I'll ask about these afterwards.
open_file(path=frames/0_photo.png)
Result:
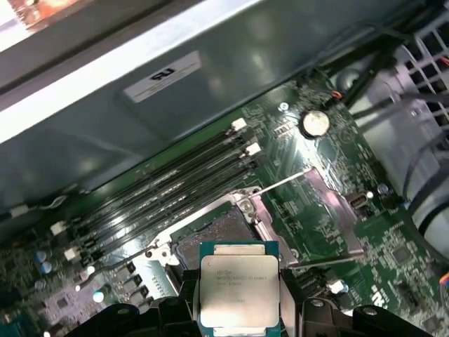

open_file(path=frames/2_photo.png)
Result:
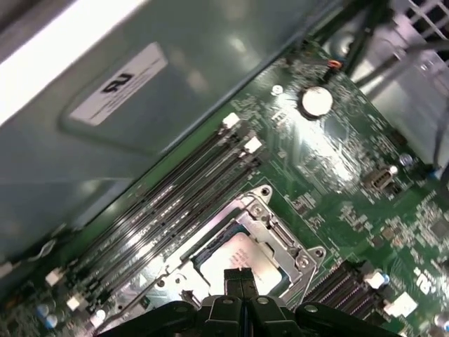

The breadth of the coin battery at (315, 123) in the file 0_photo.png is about 2.5 cm.
